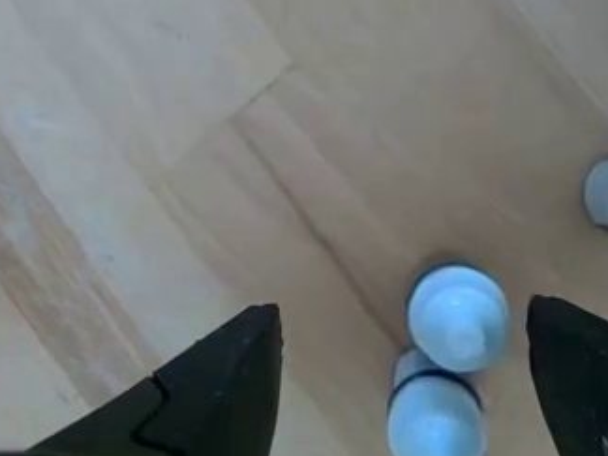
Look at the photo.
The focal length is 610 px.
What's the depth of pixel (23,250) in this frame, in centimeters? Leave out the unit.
15.8
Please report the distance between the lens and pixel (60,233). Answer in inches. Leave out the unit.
6.1
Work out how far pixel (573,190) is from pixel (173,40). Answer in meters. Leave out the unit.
0.100
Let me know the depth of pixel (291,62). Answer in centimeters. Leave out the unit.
14.2
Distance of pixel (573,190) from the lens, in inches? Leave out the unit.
5.2
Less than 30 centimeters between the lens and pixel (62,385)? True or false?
True.
